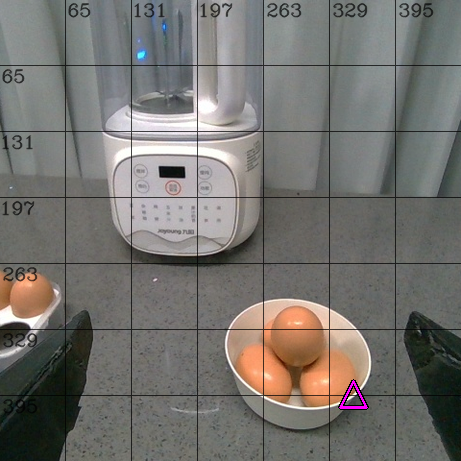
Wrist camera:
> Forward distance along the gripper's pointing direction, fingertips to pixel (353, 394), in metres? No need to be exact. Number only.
0.11
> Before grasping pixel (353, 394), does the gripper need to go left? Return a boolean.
False
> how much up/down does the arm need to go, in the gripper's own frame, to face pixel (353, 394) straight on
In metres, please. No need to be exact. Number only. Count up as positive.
-0.18
